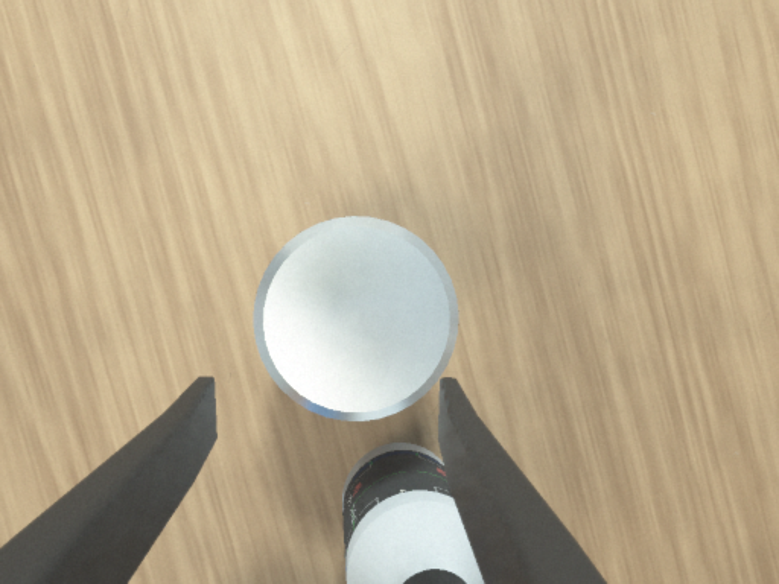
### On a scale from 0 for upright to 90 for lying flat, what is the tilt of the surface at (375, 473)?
0°

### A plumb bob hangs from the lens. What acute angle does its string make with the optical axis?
5°

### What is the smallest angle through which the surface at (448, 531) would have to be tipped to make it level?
58°

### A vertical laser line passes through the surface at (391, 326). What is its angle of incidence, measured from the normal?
0°

